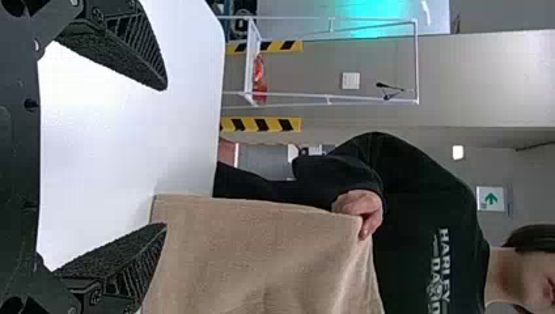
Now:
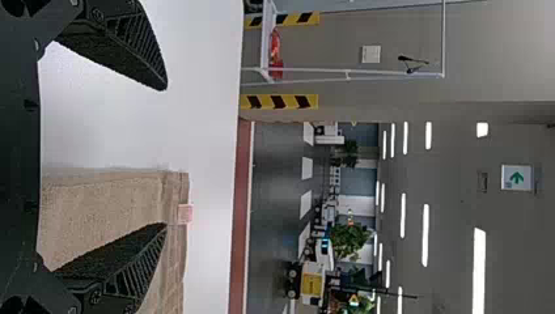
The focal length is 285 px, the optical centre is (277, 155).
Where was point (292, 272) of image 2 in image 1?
hidden
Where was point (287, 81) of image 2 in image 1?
[271, 105]
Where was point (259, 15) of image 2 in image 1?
[244, 41]
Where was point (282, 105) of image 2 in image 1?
[265, 128]
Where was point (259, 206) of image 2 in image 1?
hidden
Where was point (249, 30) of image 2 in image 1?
[233, 56]
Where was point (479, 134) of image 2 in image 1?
[455, 156]
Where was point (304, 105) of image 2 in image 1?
[287, 128]
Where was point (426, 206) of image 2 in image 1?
hidden
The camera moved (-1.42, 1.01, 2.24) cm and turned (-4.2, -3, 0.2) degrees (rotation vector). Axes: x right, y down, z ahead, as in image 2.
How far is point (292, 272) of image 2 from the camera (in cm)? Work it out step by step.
Same point in image 1: hidden, so can't triangulate
Depth: about 534.3 cm
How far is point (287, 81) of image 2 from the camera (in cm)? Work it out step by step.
Same point in image 1: (271, 105)
Lens distortion: small
With the camera's turn undone = (271, 105) rotated by (4.2, 3, -0.2) degrees = (286, 83)
Parallax in y = 83 - 81 = 2 px, too small to triangulate
Depth: about 205.0 cm
